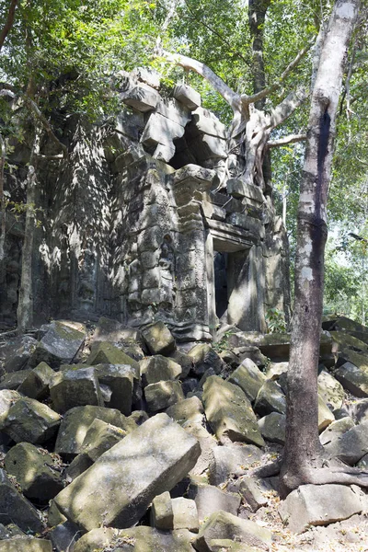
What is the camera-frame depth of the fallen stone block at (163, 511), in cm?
368.0
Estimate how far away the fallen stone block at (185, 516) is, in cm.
392.6
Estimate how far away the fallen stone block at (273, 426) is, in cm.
564.1
